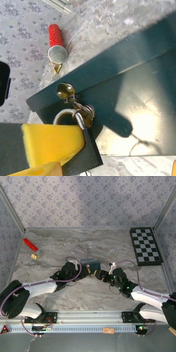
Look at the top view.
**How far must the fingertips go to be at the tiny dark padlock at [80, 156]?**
About 5 centimetres.

